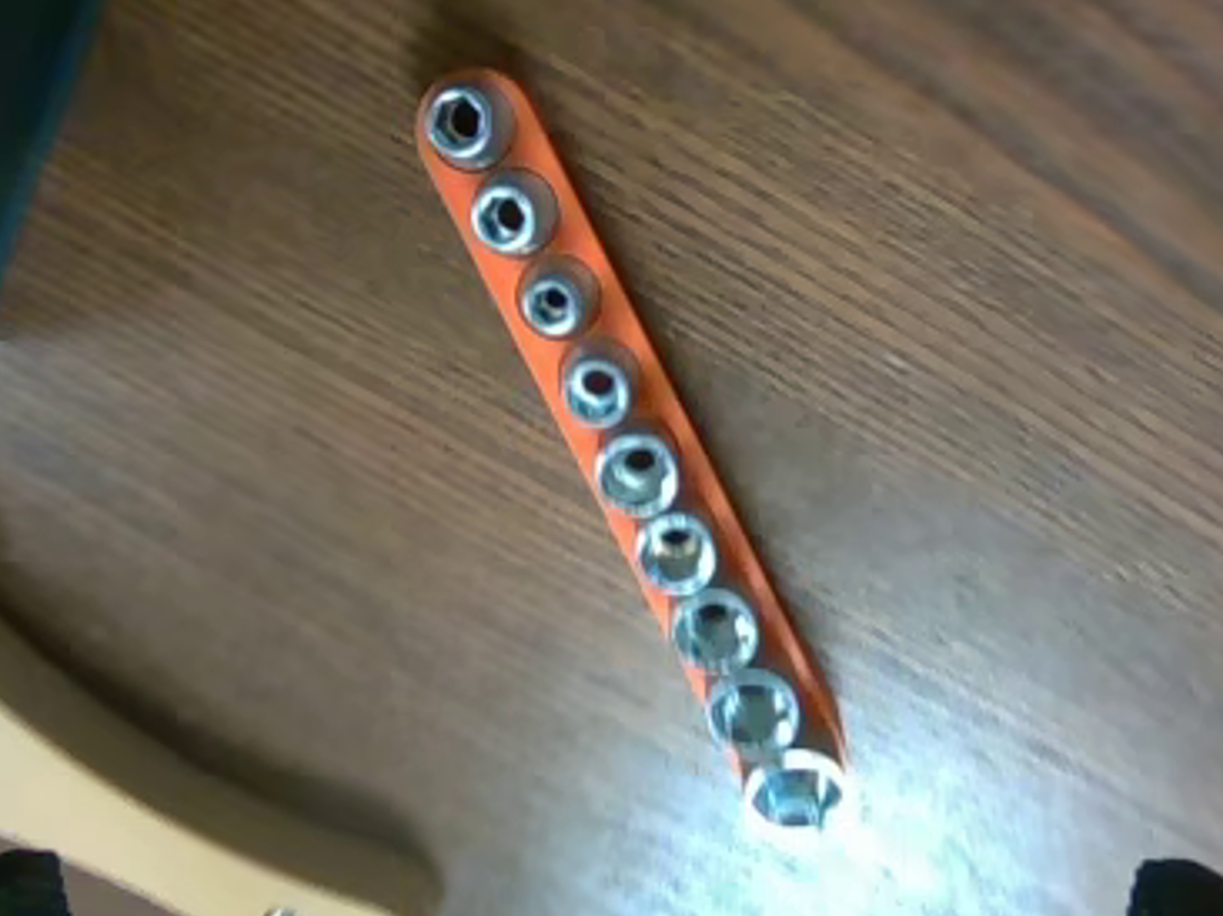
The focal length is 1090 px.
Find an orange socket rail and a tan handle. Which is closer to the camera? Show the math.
Orange socket rail: pixel (489, 155), depth ≈ 13.7 cm
Tan handle: pixel (295, 890), depth ≈ 18.2 cm
Depths: 13.7 < 18.2
Closer to the camera: orange socket rail
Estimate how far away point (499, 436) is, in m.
0.17
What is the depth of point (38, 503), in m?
0.18
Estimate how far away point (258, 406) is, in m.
0.17
